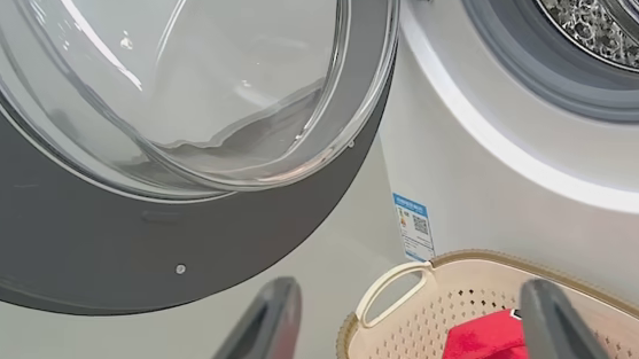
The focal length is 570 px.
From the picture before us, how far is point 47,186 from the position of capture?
0.366m

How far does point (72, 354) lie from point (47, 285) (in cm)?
54.5

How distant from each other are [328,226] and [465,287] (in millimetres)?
423

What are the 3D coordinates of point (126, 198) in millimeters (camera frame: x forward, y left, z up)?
(398, 129, -15)

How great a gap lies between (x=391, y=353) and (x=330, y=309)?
8.94 inches

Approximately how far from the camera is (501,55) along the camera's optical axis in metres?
0.523

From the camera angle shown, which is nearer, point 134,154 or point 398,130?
point 134,154

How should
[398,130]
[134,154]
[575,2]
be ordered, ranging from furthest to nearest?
[398,130], [575,2], [134,154]

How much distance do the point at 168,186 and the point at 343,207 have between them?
656 millimetres

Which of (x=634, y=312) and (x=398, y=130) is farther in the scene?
(x=398, y=130)

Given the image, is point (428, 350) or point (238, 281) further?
point (428, 350)

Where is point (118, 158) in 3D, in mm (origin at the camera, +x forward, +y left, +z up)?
(392, 130, 11)

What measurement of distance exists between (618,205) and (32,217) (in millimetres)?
452

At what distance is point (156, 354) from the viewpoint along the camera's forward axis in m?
0.794

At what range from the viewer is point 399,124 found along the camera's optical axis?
66.2cm

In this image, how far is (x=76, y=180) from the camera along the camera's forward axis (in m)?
0.376

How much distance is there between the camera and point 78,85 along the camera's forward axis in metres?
0.369

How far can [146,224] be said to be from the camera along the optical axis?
1.339 ft

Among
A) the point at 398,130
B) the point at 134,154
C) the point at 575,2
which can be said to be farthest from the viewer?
the point at 398,130

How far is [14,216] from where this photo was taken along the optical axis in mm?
355

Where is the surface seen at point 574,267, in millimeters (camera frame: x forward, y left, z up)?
(545, -258, -87)

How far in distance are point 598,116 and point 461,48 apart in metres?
0.149

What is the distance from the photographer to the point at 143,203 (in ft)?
1.332
